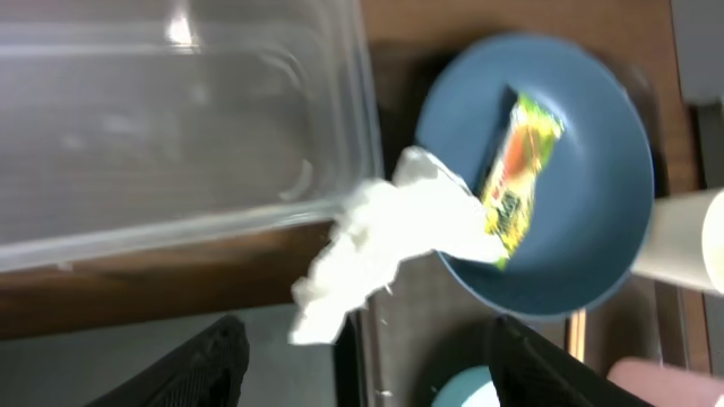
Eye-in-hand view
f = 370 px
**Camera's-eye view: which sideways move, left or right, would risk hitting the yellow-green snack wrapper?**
right

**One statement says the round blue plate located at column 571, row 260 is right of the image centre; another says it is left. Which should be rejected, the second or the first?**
the second

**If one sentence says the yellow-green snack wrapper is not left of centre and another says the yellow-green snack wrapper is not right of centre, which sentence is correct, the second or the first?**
the first

